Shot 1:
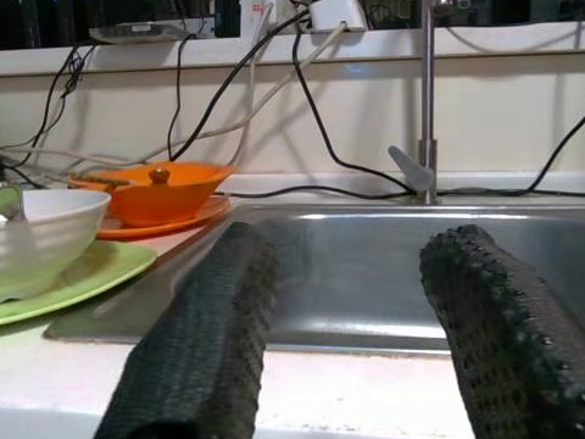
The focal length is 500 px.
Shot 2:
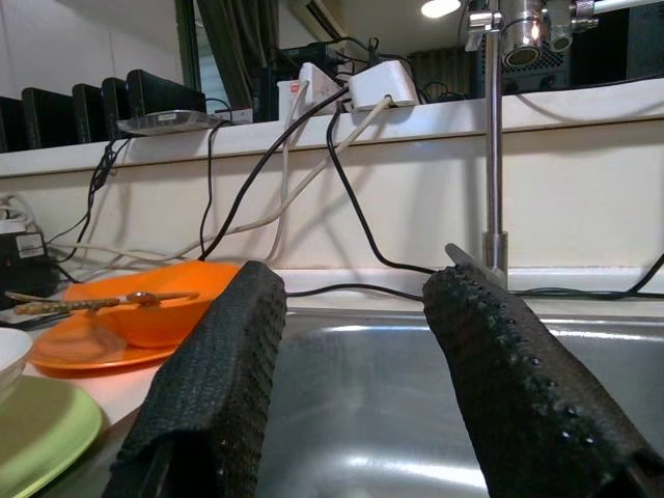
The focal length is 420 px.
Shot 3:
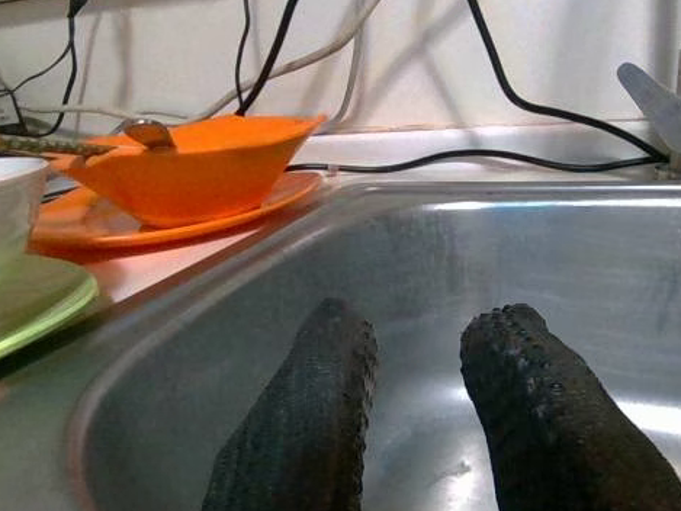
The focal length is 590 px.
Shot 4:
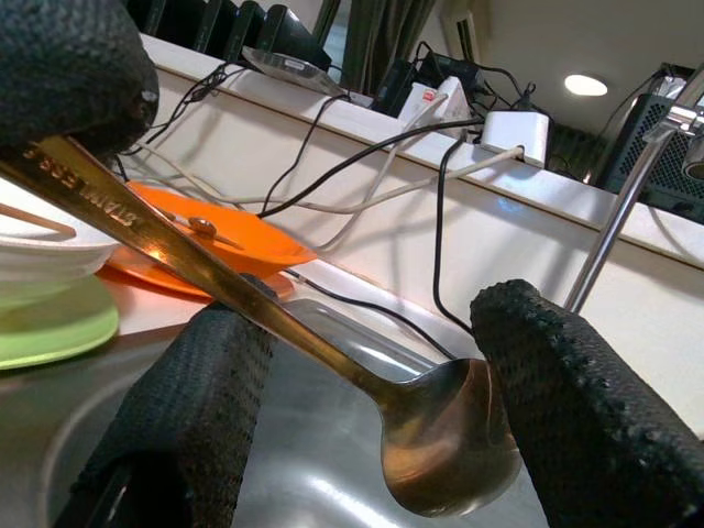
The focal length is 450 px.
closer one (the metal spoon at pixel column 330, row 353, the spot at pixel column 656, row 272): metal spoon at pixel column 330, row 353
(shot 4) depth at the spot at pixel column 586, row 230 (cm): 47.6
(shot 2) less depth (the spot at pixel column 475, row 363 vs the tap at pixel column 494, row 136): spot at pixel column 475, row 363
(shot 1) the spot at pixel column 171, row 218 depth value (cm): 57.4
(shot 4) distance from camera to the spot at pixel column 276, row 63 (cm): 54.6
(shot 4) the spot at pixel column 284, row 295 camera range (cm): 45.2
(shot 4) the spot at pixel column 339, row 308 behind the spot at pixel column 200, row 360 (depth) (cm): 46.0
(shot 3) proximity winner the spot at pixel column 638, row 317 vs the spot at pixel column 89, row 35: spot at pixel column 638, row 317
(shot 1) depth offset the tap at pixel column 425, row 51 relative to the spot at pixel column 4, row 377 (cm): 33.8
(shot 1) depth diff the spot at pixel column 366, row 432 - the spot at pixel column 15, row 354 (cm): -8.6
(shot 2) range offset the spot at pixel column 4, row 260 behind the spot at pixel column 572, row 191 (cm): 15.2
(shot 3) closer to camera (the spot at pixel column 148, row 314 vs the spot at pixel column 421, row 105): spot at pixel column 148, row 314
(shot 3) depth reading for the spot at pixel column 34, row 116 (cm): 71.6
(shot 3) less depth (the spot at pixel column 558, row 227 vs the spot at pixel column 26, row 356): spot at pixel column 26, row 356
